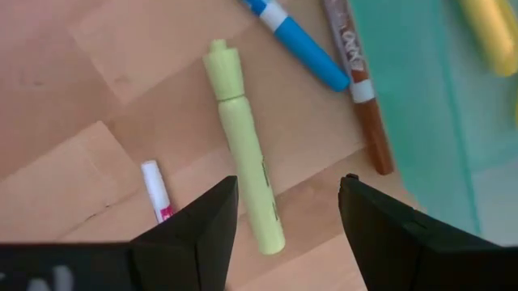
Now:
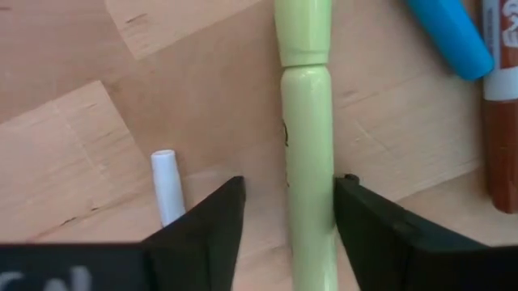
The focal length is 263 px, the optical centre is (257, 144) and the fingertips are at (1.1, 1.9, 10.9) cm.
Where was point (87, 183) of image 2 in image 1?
[100, 189]
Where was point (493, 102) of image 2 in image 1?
[358, 104]
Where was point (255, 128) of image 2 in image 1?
[207, 140]
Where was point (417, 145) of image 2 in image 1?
[317, 137]
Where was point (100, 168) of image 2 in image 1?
[108, 177]
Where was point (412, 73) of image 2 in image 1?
[304, 91]
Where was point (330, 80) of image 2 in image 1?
[249, 104]
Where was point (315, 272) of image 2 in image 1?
[265, 228]
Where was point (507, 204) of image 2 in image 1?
[382, 169]
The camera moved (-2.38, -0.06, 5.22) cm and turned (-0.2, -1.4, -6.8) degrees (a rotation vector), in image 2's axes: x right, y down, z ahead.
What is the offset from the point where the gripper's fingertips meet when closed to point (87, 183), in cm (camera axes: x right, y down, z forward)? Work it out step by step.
Match in image 1: (100, 189)
Lens distortion: small
With the camera's turn undone = (100, 189) rotated by (0.2, 1.4, 6.8) degrees = (105, 169)
Shift in x = 105 - 87 = 18 px
Pixels from centre = 105 - 257 = -152 px
Depth = (focal length × move right - pixels from centre × move ahead) / shift = (263 × (-2.38) - (-152) × 5.22) / 18 = (-625.94 - (-793.44)) / 18 = 167.5 / 18 = 9.3 cm
Right of the camera = (x - centre x) × depth / focal length = (87 - 257) × 9.3 / 263 = -6.0 cm
Down from the camera = (y - centre y) × depth / focal length = (183 - 144) × 9.3 / 263 = 1.4 cm
Offset = (right, down, depth) - fingertips = (-6.0, 1.4, 9.3) - (1.1, 1.9, 10.9) = (-7.1, -0.5, -1.6) cm
Would the fingertips close on that exact spot? no
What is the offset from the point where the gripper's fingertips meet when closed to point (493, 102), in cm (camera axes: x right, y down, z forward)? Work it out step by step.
Match in image 1: (358, 104)
Lens distortion: small
With the camera's turn undone = (358, 104) rotated by (0.2, 1.4, 6.8) degrees = (370, 115)
Shift in x = 370 - 493 = -123 px
Pixels from centre = 370 - 257 = 113 px
Depth = (focal length × move right - pixels from centre × move ahead) / shift = (263 × (-2.38) - 113 × 5.22) / (-123) = (-625.94 - 589.86) / (-123) = -1215.8 / (-123) = 9.9 cm
Right of the camera = (x - centre x) × depth / focal length = (493 - 257) × 9.9 / 263 = 8.9 cm
Down from the camera = (y - centre y) × depth / focal length = (102 - 144) × 9.9 / 263 = -1.6 cm
Offset = (right, down, depth) - fingertips = (8.9, -1.6, 9.9) - (1.1, 1.9, 10.9) = (7.8, -3.5, -1.0) cm
Would the fingertips close on that exact spot? no
